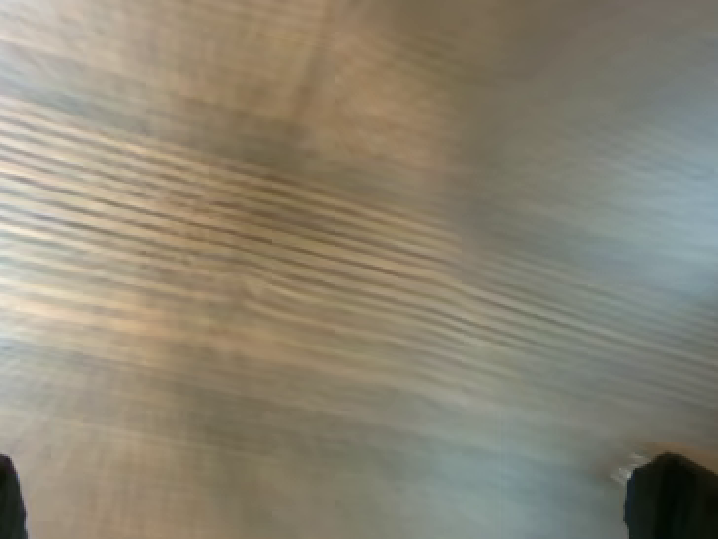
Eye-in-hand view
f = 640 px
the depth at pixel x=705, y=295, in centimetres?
16.7 centimetres
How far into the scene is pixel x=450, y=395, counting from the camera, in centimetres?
16.9 centimetres
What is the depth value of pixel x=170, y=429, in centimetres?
16.0 centimetres
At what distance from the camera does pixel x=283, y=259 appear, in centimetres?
14.6 centimetres
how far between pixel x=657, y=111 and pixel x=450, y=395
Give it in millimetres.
84 millimetres
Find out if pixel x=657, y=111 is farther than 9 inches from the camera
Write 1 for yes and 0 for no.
0
